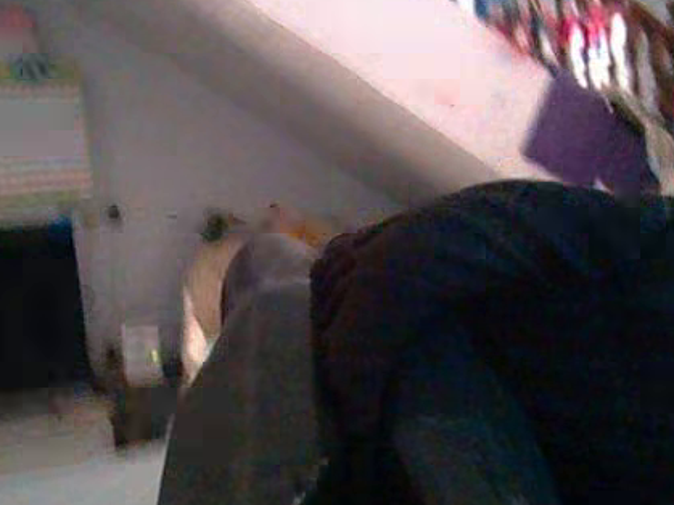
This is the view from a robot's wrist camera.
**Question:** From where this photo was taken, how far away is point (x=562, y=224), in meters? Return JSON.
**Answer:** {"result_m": 0.071}

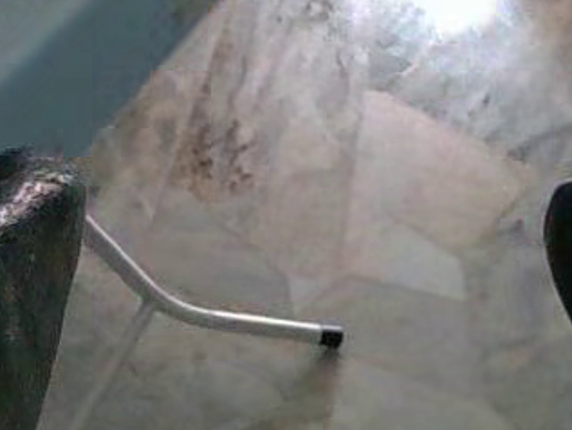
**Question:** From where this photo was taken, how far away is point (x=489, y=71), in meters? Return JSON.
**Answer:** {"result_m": 1.237}

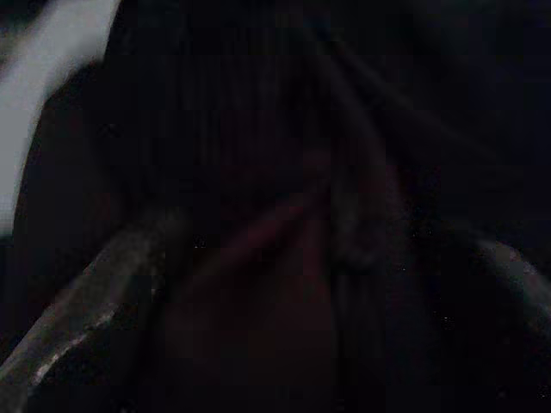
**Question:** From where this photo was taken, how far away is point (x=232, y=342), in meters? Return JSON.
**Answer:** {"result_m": 0.078}

